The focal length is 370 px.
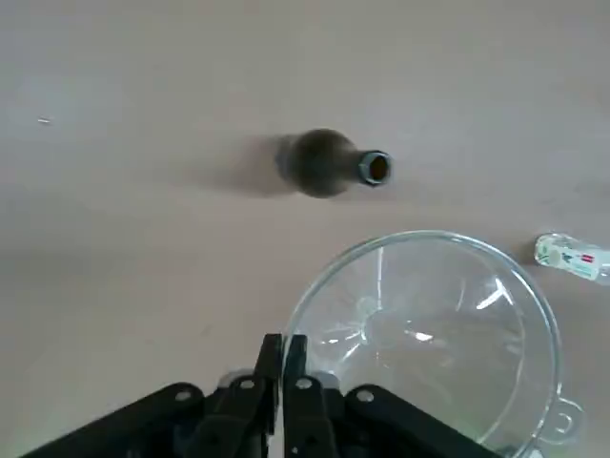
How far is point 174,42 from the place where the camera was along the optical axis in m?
0.50

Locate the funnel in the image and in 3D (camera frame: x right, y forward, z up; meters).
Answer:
(434, 333), at (0.057, 0.166, -0.045)

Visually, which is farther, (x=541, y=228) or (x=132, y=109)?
(x=541, y=228)

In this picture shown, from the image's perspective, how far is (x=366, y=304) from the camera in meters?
0.16

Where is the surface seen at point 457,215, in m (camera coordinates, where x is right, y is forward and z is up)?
(0.265, 0.645, 0.033)

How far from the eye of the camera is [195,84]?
517 millimetres

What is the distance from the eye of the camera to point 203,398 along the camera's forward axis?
0.357ft

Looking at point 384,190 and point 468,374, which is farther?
point 384,190

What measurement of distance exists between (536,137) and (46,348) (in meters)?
0.87

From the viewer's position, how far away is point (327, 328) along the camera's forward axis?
0.15 metres

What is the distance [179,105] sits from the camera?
518mm

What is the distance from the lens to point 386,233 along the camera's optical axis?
62.2 cm

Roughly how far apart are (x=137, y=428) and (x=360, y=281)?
0.315 feet

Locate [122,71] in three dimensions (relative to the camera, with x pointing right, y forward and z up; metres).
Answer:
(-0.248, 0.494, 0.220)

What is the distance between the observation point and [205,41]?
50.9cm

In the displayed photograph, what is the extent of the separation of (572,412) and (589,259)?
406mm

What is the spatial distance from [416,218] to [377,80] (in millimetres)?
231
